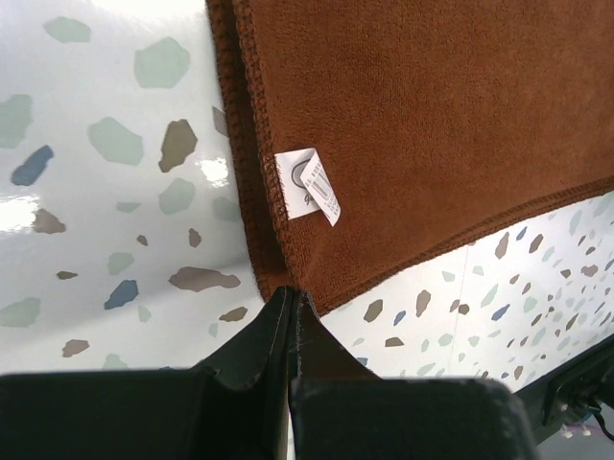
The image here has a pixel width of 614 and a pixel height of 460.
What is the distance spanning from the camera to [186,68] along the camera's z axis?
0.426ft

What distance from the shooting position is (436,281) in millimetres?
241

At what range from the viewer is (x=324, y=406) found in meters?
0.031

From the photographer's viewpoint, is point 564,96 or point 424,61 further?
point 564,96

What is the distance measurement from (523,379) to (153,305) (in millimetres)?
363

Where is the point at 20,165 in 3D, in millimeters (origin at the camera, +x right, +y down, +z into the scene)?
(-95, -22, 120)

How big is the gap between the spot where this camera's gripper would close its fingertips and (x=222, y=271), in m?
0.039

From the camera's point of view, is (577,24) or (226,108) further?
(577,24)

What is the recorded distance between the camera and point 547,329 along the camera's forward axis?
0.345 metres

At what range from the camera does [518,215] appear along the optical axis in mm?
231

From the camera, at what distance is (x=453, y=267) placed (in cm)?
24.4

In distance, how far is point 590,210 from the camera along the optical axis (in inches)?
11.60

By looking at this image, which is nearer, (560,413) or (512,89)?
(512,89)

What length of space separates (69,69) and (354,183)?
0.372 feet

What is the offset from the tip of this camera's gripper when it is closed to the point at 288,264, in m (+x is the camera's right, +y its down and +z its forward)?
(-0.003, -0.011, 0.018)

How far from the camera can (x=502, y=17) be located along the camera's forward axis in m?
0.176

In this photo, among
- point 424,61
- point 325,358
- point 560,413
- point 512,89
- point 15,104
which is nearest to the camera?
point 325,358

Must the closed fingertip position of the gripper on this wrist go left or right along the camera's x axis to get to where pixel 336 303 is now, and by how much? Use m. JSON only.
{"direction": "right", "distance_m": 0.020}

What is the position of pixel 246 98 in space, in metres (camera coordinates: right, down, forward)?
(-0.025, -0.051, 0.140)

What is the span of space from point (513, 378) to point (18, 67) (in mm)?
417

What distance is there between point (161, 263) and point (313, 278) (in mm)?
67

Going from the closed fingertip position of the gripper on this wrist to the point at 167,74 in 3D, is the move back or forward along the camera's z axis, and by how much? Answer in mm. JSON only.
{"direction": "back", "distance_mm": 20}

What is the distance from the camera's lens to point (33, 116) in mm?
116

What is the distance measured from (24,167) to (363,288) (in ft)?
0.491

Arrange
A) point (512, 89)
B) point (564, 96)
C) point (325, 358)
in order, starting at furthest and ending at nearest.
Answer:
1. point (564, 96)
2. point (512, 89)
3. point (325, 358)

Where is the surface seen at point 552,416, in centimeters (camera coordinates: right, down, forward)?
(26.9, 20.6, 41.5)

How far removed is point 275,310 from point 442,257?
5.98 inches
